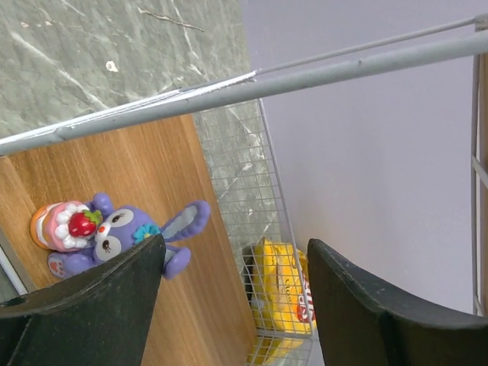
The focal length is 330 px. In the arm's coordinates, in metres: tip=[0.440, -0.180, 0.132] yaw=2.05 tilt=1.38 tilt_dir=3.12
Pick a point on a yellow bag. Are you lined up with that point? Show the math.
Yellow bag: pixel (286, 287)
Spot straight below the gripper: (73, 245)
Offset right in the image ≈ 0.302 m
Offset up in the image ≈ -0.043 m
Image right, in the arm's axes = (cos(yaw), sin(yaw)) = (cos(2.05), sin(2.05)) = (-0.461, 0.887)
Image up, in the arm's axes = (-sin(yaw), cos(yaw)) = (-0.887, -0.461)
Move = offset right × image right + offset up × image up = 0.302 × (-0.461, 0.887) + (-0.043) × (-0.887, -0.461) = (-0.101, 0.288) m
Target = tip + move = (0.440, -0.180) + (-0.101, 0.288) = (0.339, 0.108) m
Length of the move = √((-0.101)² + 0.288²) = 0.305 m
Lined up (within 0.02 m)? 0.305 ≥ 0.02, so no
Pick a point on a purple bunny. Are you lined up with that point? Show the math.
Purple bunny: pixel (104, 237)
Spot straight below the gripper: (73, 245)
Offset right in the image ≈ -0.015 m, ignoring height (the point only appears right of the landing spot because of the viewpoint)
Offset up in the image ≈ 0.003 m
Image right, in the arm's axes = (cos(yaw), sin(yaw)) = (cos(2.05), sin(2.05)) = (-0.461, 0.887)
Image up, in the arm's axes = (-sin(yaw), cos(yaw)) = (-0.887, -0.461)
Move = offset right × image right + offset up × image up = -0.015 × (-0.461, 0.887) + 0.003 × (-0.887, -0.461) = (0.004, -0.015) m
Target = tip + move = (0.440, -0.180) + (0.004, -0.015) = (0.444, -0.195) m
Length of the move = √(0.004² + (-0.015)²) = 0.016 m
Lined up (within 0.02 m)? 0.016 < 0.02, so yes
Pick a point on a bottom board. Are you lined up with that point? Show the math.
Bottom board: pixel (189, 280)
Spot straight below the gripper: (73, 245)
Offset right in the image ≈ 0.117 m
Offset up in the image ≈ -0.025 m
Image right, in the arm's axes = (cos(yaw), sin(yaw)) = (cos(2.05), sin(2.05)) = (-0.461, 0.887)
Image up, in the arm's axes = (-sin(yaw), cos(yaw)) = (-0.887, -0.461)
Move = offset right × image right + offset up × image up = 0.117 × (-0.461, 0.887) + (-0.025) × (-0.887, -0.461) = (-0.032, 0.115) m
Target = tip + move = (0.440, -0.180) + (-0.032, 0.115) = (0.408, -0.065) m
Length of the move = √((-0.032)² + 0.115²) = 0.119 m
Lined up (within 0.02 m)? 0.119 ≥ 0.02, so no
